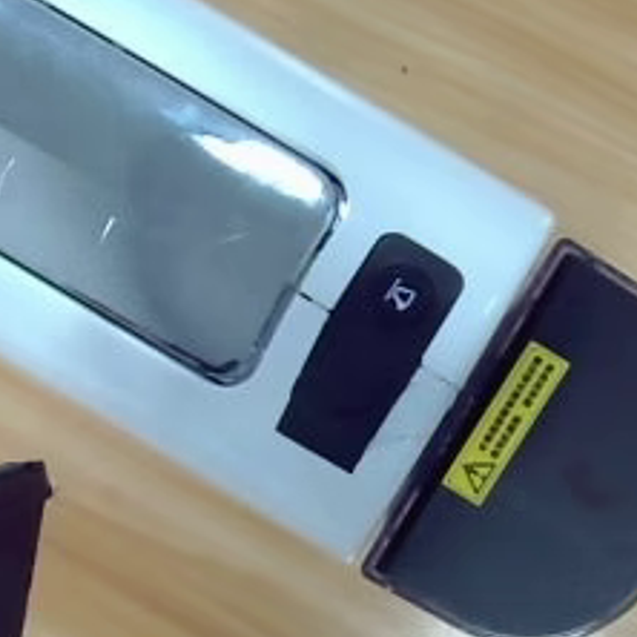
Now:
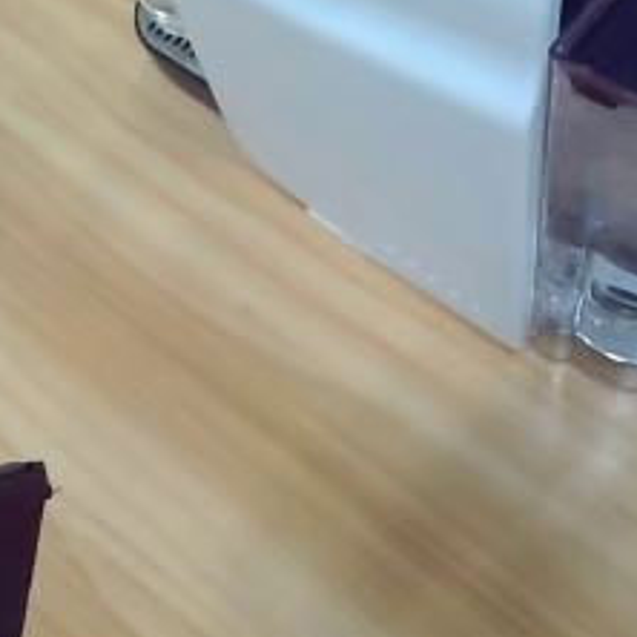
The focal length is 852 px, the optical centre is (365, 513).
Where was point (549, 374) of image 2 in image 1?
hidden
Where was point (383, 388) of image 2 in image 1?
[258, 563]
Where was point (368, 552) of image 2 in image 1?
out of view
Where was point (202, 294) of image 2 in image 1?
[64, 480]
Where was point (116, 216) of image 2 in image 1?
out of view
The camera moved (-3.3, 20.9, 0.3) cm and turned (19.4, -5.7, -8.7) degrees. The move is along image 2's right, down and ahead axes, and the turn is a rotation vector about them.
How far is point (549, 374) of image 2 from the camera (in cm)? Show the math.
Same point in image 1: hidden, so can't triangulate
Depth: about 36.8 cm
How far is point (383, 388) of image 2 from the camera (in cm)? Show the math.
Same point in image 1: (258, 563)
Lens distortion: small
Corrected for the turn = (258, 563) rotated by (-19.4, 5.7, 8.7) degrees = (309, 856)
Disparity in y = 856 - 388 = 468 px
Pixels from centre = 856 - 513 = 343 px
Depth = (focal length * move down - pixels from centre * move ahead) / disparity = (852 * 20.9 - 343 * 0.3) / 468 = (17806.8 - 102.9) / 468 = 17703.9 / 468 = 37.8 cm
